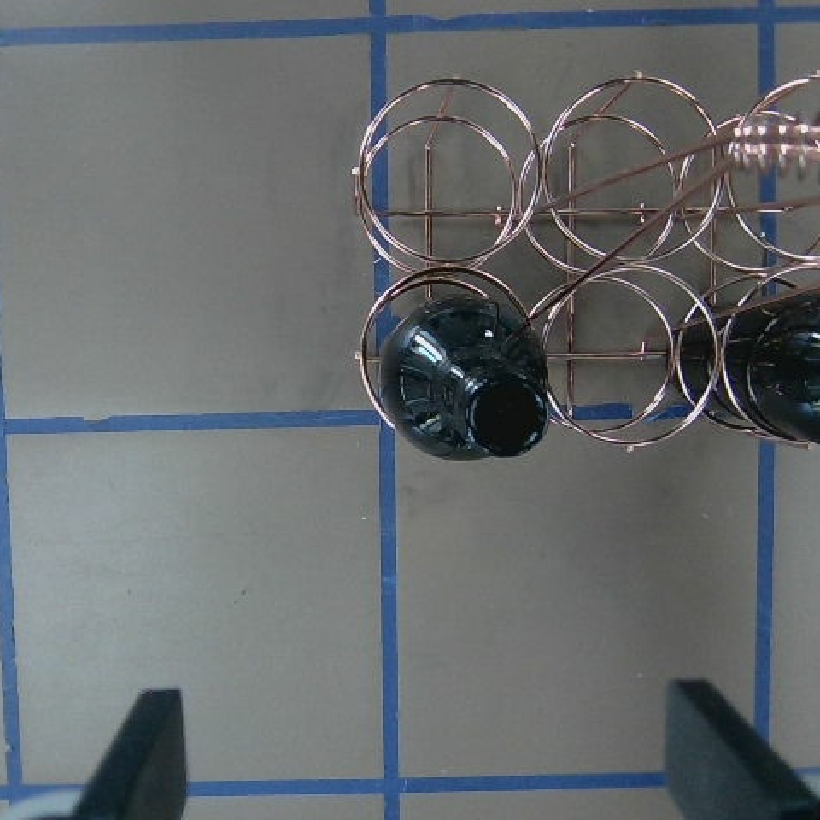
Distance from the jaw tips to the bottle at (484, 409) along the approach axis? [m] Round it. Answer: 0.08
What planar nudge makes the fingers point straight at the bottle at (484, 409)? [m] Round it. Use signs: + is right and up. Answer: +0.03, +0.05
